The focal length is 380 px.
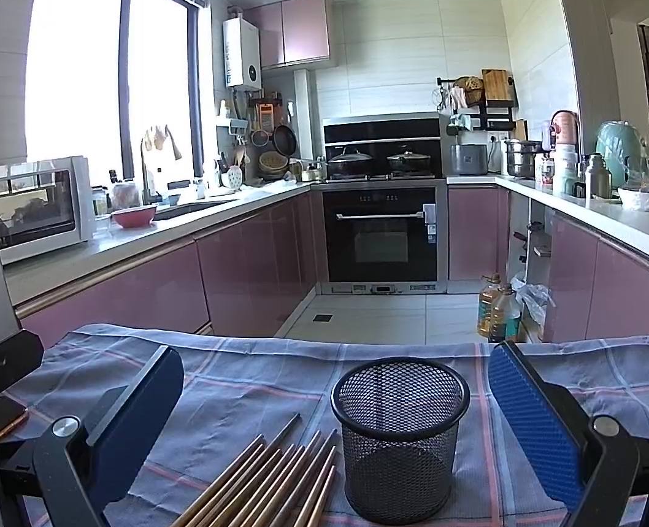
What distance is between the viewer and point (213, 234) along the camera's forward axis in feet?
4.472

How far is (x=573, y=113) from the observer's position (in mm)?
1384

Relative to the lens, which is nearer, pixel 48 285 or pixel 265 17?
pixel 48 285

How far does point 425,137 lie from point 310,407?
2584 millimetres

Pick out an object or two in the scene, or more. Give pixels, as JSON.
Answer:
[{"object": "black round wire-mesh cup", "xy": [400, 440]}]

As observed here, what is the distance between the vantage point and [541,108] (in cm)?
189.9

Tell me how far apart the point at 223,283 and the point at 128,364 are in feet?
3.254

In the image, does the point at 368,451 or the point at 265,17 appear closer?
the point at 368,451

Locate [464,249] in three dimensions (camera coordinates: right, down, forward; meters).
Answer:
(0.919, -0.087, 2.367)

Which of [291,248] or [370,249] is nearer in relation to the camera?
[291,248]

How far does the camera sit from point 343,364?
1.425 ft

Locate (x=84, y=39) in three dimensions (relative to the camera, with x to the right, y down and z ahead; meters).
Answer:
(-1.165, -1.048, 1.291)

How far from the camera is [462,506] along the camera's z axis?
0.220m

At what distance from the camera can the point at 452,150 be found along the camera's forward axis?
8.005ft

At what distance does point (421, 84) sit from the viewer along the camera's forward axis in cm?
261.3

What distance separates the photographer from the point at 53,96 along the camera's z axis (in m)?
1.189

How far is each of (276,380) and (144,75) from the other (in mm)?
2078

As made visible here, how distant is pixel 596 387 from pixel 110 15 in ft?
7.501
